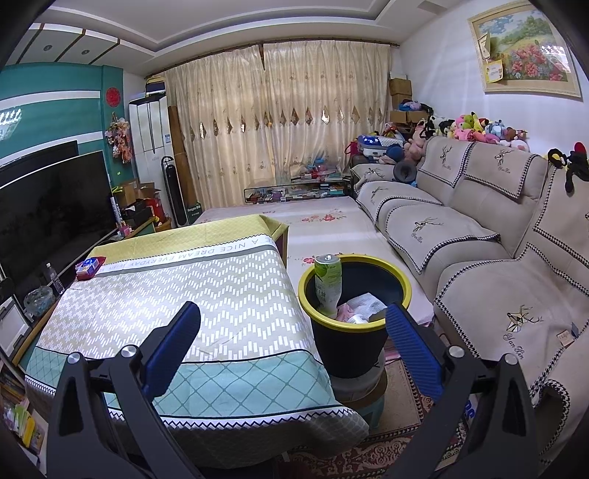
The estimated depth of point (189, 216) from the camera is 265 centimetres.
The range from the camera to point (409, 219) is 122 centimetres.
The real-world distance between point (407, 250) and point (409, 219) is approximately 21 centimetres.
